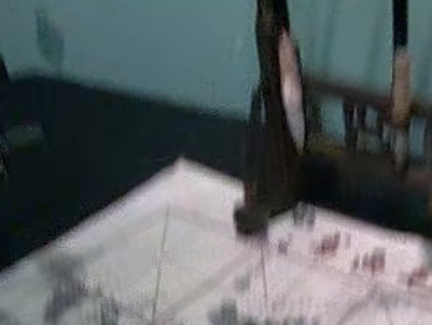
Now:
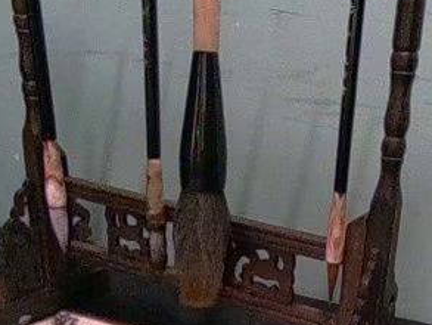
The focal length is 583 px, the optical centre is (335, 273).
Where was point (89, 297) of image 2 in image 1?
[322, 190]
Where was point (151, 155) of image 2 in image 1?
[397, 44]
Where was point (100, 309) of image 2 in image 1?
[335, 202]
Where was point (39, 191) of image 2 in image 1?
[275, 90]
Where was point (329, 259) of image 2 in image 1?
out of view
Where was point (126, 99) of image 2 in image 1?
out of view
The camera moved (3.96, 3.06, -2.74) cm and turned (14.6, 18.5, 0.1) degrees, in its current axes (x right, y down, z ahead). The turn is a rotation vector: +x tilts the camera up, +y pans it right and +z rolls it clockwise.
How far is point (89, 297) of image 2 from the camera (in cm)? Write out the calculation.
Match in image 1: (322, 190)
Lens distortion: small
Without the rotation = (322, 190) rotated by (-14.6, -18.5, -0.1) degrees = (125, 340)
Shift in y = 340 − 297 = 43 px
Pixels from centre = 340 − 273 = 67 px
Depth = (focal length × move down − pixels from centre × move ahead) / shift = (583 × 3.06 − 67 × (-2.74)) / 43 = (1783.98 − (-183.58)) / 43 = 1967.56 / 43 = 45.8 cm
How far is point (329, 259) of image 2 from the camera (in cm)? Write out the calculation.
Match in image 1: out of view, so can't triangulate
Estimated depth ≈ 30.7 cm
